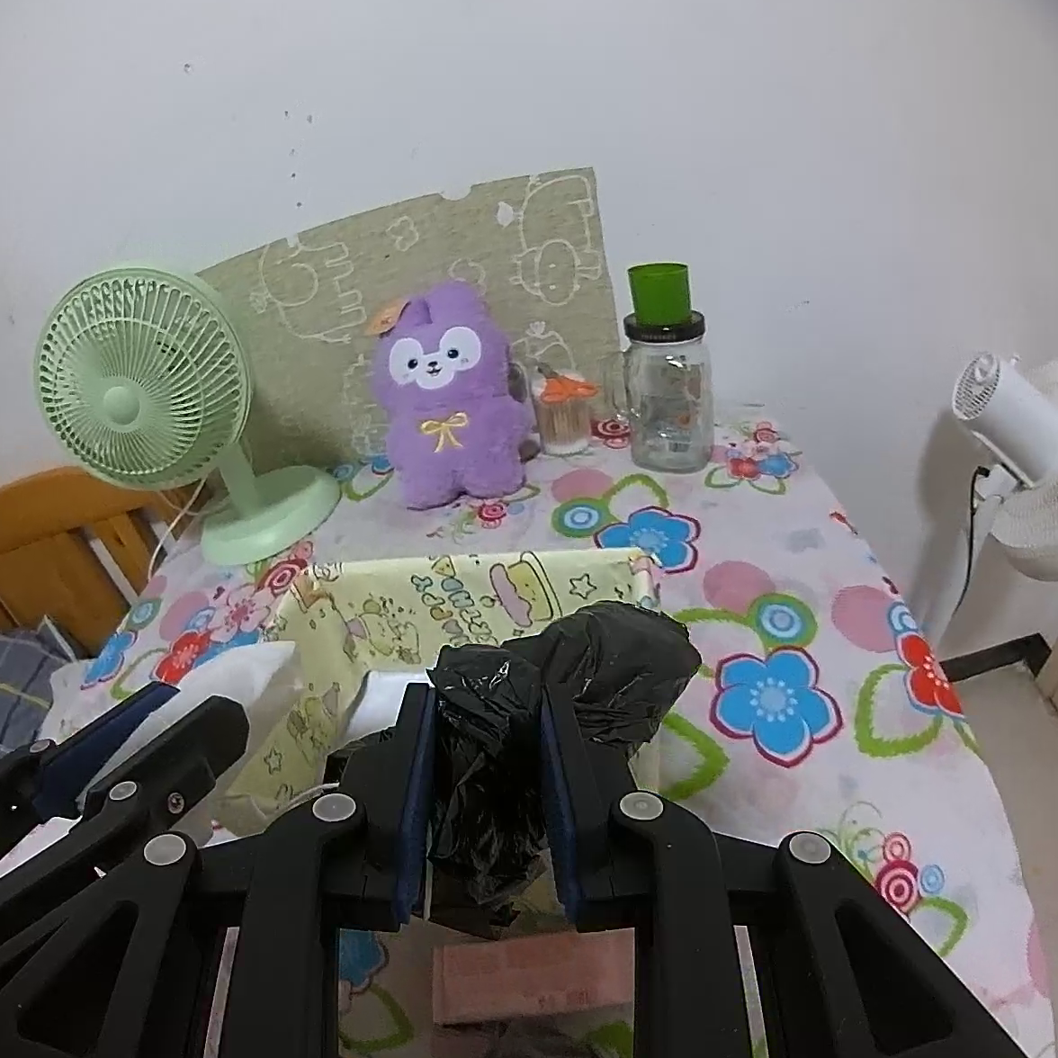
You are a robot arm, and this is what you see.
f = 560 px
Is it the pink block or the purple plush toy that's closer to the camera?
The pink block.

Judging by the image, how wide do you think the purple plush toy is (cm)?
12.0 cm.

What's the depth of the green lid in this frame (cm)?
39.4 cm.

How far is the purple plush toy at x=442, y=365 from the pink block at x=567, y=970 (cm)?
47.3 cm.

